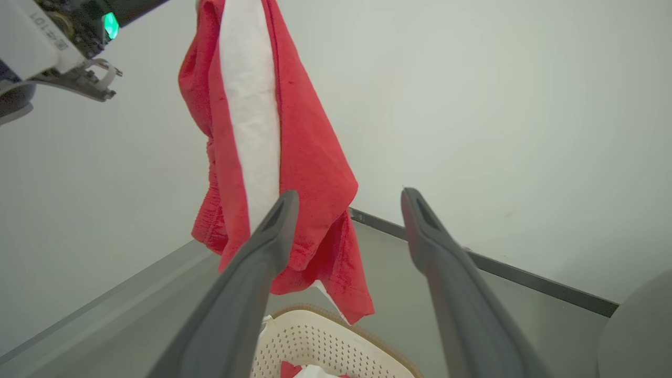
Question: Tell me if the surface at column 561, row 163 is beyond 31 cm from the camera.
Answer: Yes.

Question: Tell me if the surface at column 55, row 133 is beyond 80 cm from the camera.
Answer: No.

Question: Tell me if the surface at column 415, row 293 is beyond 50 cm from the camera.
Answer: Yes.

Question: Tell me if the surface at column 578, row 276 is beyond 40 cm from the camera.
Answer: Yes.

Question: Tell me if the surface at column 271, row 349 is beyond 24 cm from the camera.
Answer: Yes.

